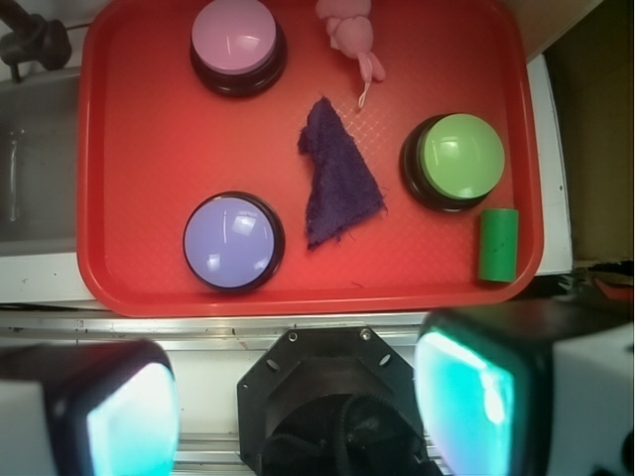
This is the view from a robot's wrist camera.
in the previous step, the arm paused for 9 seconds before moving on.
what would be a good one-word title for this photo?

buttons

Length of the straight line joining the spot at (76, 98) and the pink-topped button located at (235, 39)? Roughly is fine.

The pink-topped button located at (235, 39) lies at a distance from the spot at (76, 98) of about 16 centimeters.

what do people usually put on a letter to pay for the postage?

a stamp

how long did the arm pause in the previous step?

it paused for 9 seconds.

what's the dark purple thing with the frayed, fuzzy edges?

a piece of cloth

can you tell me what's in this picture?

a red tray seen from above holds three round push buttons, a dark purple rag, a pink toy and a green cylinder, with parts of a gripper at the bottom.

Checking: how far is the green cylinder located at (499, 246) from my camera right now? Roughly is fine.

The range from the camera to the green cylinder located at (499, 246) is 27 centimeters.

